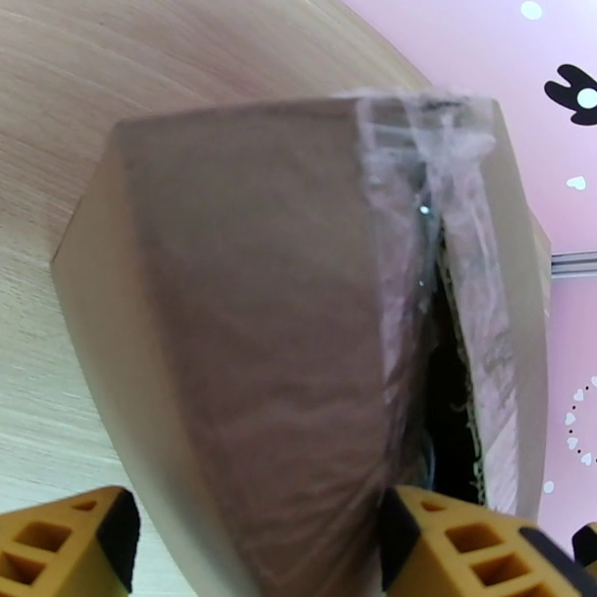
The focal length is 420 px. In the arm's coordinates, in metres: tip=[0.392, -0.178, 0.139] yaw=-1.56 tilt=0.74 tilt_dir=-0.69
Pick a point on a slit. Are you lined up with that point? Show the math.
Slit: pixel (445, 413)
Going straight down, the gripper lands at: (262, 506)
Gap right in the image: about 0.035 m
Gap up in the image: about 0.023 m
Image right, in the arm's axes = (cos(yaw), sin(yaw)) = (cos(-1.56), sin(-1.56)) = (0.011, -1.000)
Image up, in the arm's axes = (-sin(yaw), cos(yaw)) = (1.000, 0.011)
Move = gap right * image right + gap up * image up = 0.035 * (0.011, -1.000) + 0.023 * (1.000, 0.011) = (0.023, -0.035) m
New position = tip + move = (0.392, -0.178) + (0.023, -0.035) = (0.415, -0.213) m
Distance to move = sqrt(0.023^2 + (-0.035)^2) = 0.042 m
Lined up (within 0.02 m)? 0.042 >= 0.02, so no
